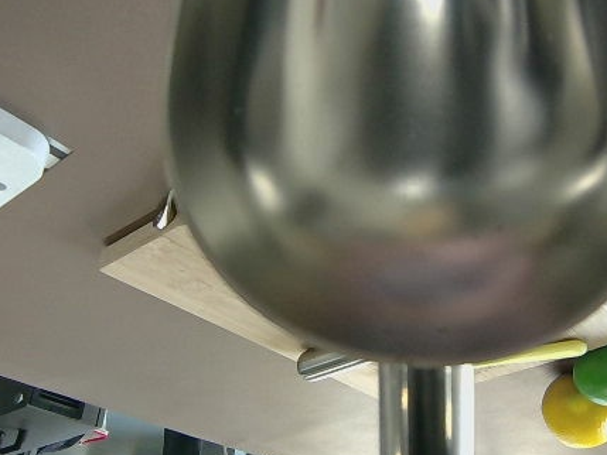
### Please tell me whether pixel (535,430) or pixel (539,377) is farther from the camera.
Pixel (535,430).

### Is pixel (137,110) in front of pixel (536,303), as seen from the camera? Answer yes or no.
No.

### Where along the depth axis is pixel (232,77), counting from the camera?
11.7 cm.

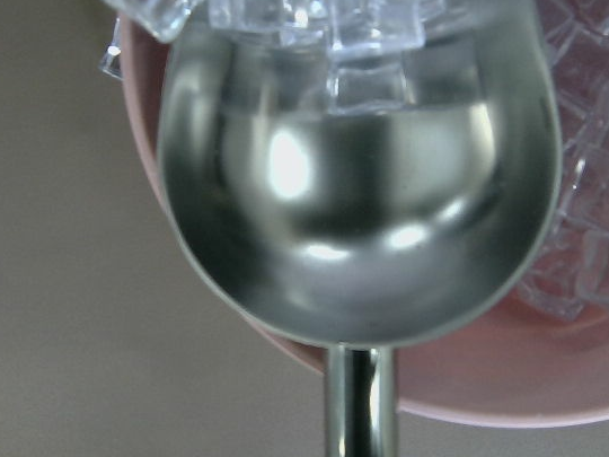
### Please tell me whether pixel (408,82) or pixel (80,388) is farther from the camera.
Pixel (80,388).

### Is pixel (459,298) in front of pixel (140,288), as seen from the camera? Answer yes or no.
Yes.

### Where along the depth axis is pixel (106,368), counting from the camera?
24.0 cm.

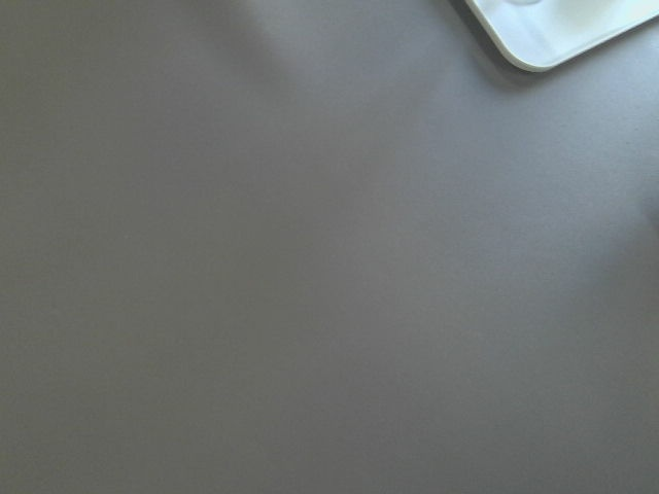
### Please tell me whether pixel (531,196) or pixel (112,297) is farther from the camera.
Pixel (531,196).

### Is pixel (267,89) in front of pixel (62,257), as seen from the camera? Answer yes or no.
No.

### Where along the depth axis is pixel (376,223), counting from the camera?
36.8 cm.

